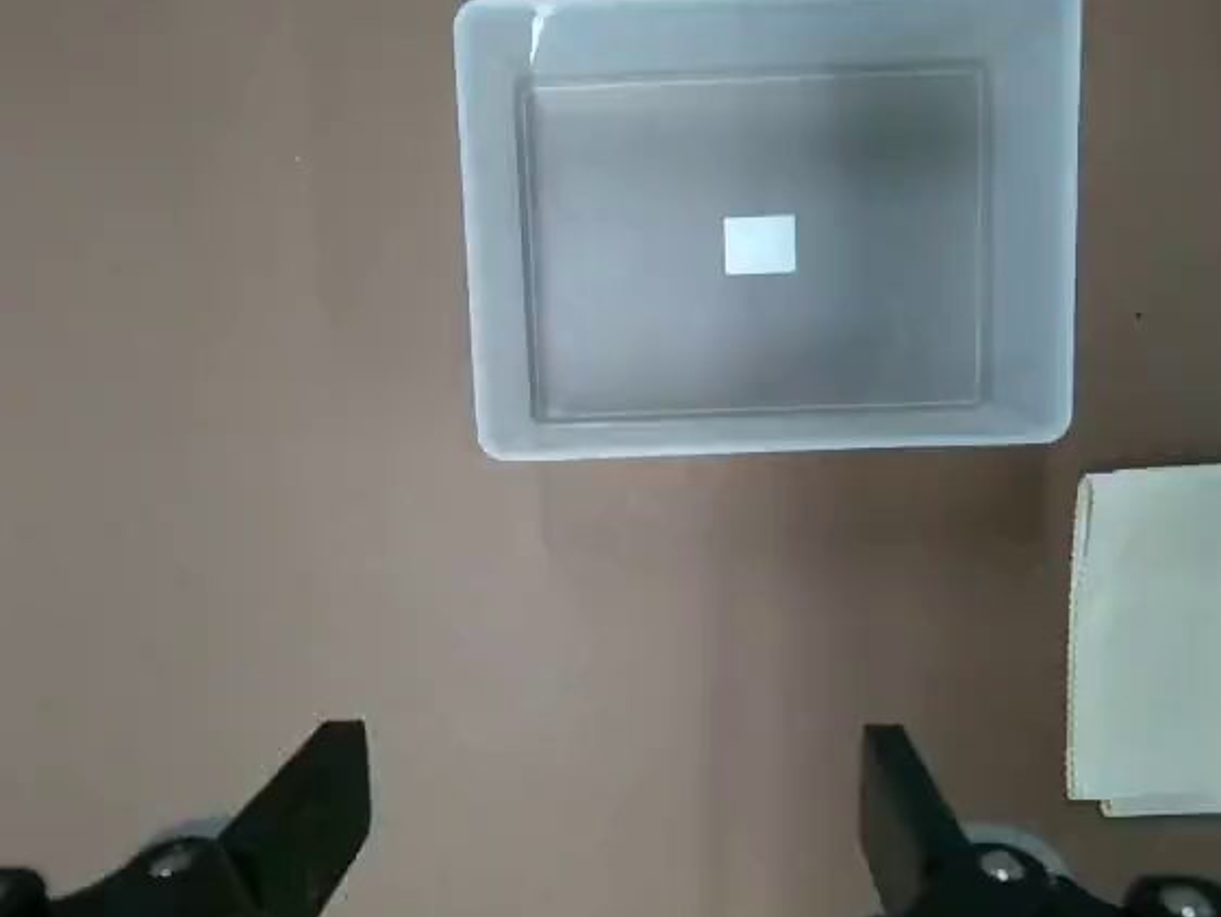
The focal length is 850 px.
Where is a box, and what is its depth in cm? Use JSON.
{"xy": [770, 216], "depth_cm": 54.5}
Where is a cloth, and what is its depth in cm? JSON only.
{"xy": [1215, 635], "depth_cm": 56.2}
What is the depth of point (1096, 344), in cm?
55.0
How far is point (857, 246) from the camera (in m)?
0.547
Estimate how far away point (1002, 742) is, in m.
0.583
